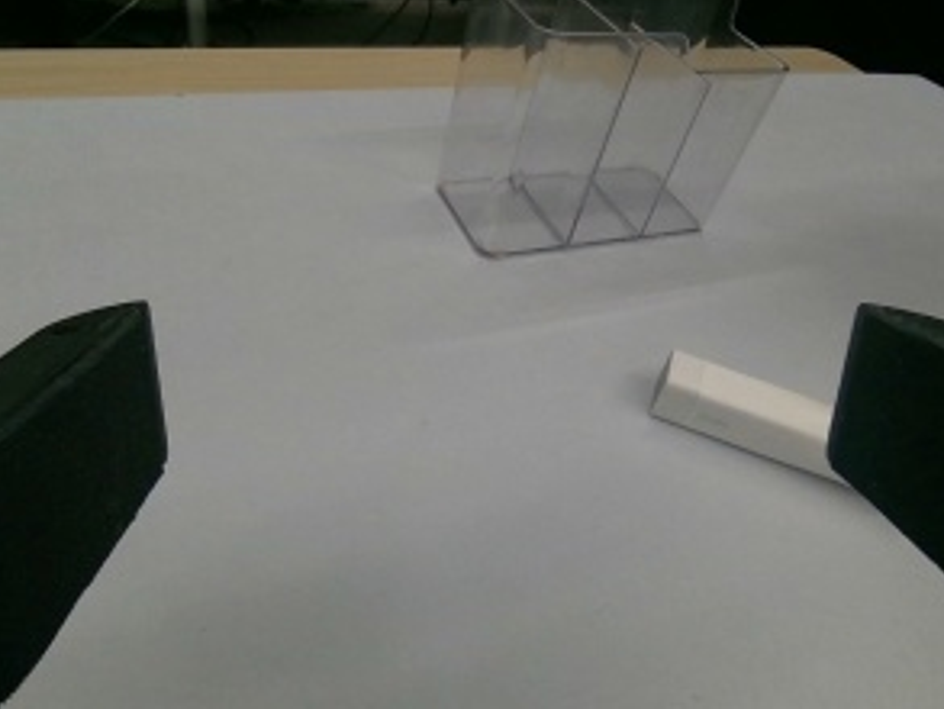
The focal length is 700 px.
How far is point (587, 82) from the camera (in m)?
0.263
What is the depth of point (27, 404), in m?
0.065
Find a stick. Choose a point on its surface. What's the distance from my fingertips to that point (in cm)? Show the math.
Where the fingertips would meet: at (513, 335), depth ≈ 11.2 cm
Stick: at (745, 414), depth ≈ 24.5 cm
Ahead = object depth − fingertip depth = 24.5 − 11.2 = 13.3 cm
Right of the fingertips ≈ 9.4 cm
Down from the fingertips ≈ 3.0 cm
Total distance = √(ahead² + right² + down²) = √(13.3² + 9.4² + 3.0²) = 16.6 cm
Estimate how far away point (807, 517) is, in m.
0.237
